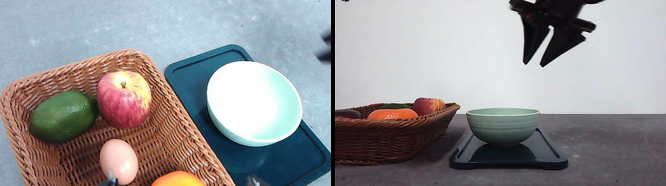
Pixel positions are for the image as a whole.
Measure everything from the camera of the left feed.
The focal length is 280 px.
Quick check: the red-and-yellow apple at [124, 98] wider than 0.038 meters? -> yes
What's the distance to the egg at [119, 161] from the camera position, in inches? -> 12.9 inches
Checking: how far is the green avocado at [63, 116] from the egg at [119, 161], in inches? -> 3.5 inches
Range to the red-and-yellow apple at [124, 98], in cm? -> 33.9 centimeters
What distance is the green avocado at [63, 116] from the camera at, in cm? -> 33.6 centimeters
